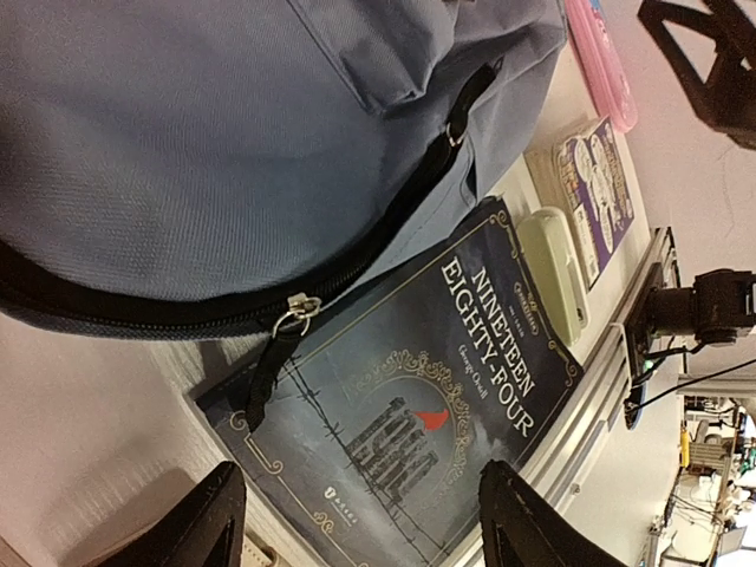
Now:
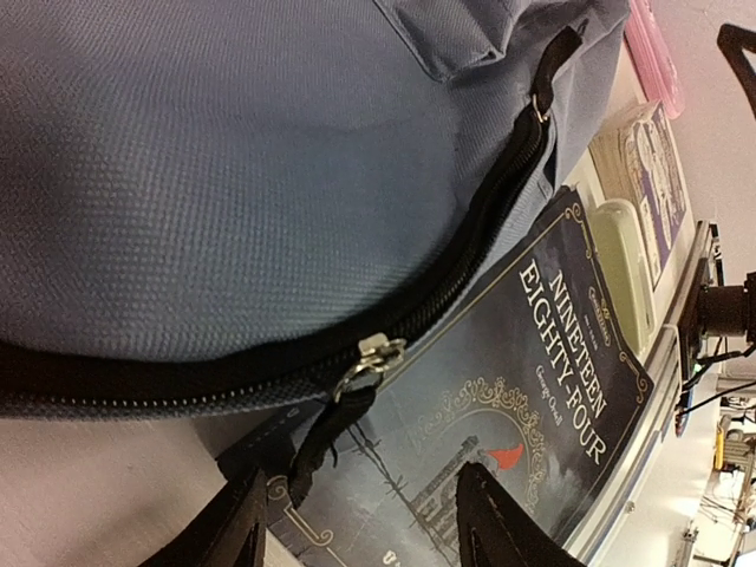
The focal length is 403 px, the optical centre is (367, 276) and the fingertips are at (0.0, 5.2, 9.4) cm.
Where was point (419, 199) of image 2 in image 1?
[344, 207]
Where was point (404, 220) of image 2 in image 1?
[328, 222]
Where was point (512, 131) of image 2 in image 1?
[424, 154]
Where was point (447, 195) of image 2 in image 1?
[368, 204]
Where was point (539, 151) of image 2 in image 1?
[445, 169]
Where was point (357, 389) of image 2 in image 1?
[289, 331]
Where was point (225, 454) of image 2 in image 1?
[202, 396]
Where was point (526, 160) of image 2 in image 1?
[433, 176]
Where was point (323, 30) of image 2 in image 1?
[273, 79]
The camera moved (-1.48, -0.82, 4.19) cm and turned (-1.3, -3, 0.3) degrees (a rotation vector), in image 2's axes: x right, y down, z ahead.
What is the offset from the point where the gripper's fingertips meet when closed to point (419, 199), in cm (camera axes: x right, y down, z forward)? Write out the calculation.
In image 1: (344, 207)
Lens distortion: small
With the camera's turn undone = (344, 207) rotated by (1.3, 3, -0.3) degrees = (365, 198)
Shift in x = 365 - 419 = -54 px
Pixels from centre = 365 - 367 = -2 px
Depth = (focal length · move right - pixels from centre · move ahead) / shift = (403 · (-1.48) - (-2) · 4.19) / (-54) = (-596.44 - (-8.38)) / (-54) = -588.06 / (-54) = 10.9 cm
Right of the camera = (x - centre x) · depth / focal length = (419 - 367) · 10.9 / 403 = 1.4 cm
Down from the camera = (y - centre y) · depth / focal length = (199 - 276) · 10.9 / 403 = -2.1 cm
From the fingertips = (right, down, depth) - fingertips = (1.4, -2.1, 10.9) - (0.0, 5.2, 9.4) = (1.4, -7.3, 1.5) cm
Is that point where the fingertips would close? no
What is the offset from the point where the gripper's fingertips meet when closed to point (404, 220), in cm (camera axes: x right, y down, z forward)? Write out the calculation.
In image 1: (328, 222)
Lens distortion: small
With the camera's turn undone = (328, 222) rotated by (1.3, 3, -0.3) degrees = (349, 213)
Shift in x = 349 - 404 = -55 px
Pixels from centre = 349 - 367 = -18 px
Depth = (focal length · move right - pixels from centre · move ahead) / shift = (403 · (-1.48) - (-18) · 4.19) / (-55) = (-596.44 - (-75.42)) / (-55) = -521.02 / (-55) = 9.5 cm
Right of the camera = (x - centre x) · depth / focal length = (404 - 367) · 9.5 / 403 = 0.9 cm
Down from the camera = (y - centre y) · depth / focal length = (220 - 276) · 9.5 / 403 = -1.3 cm
From the fingertips = (right, down, depth) - fingertips = (0.9, -1.3, 9.5) - (0.0, 5.2, 9.4) = (0.9, -6.5, 0.1) cm
Is that point where the fingertips would close? no
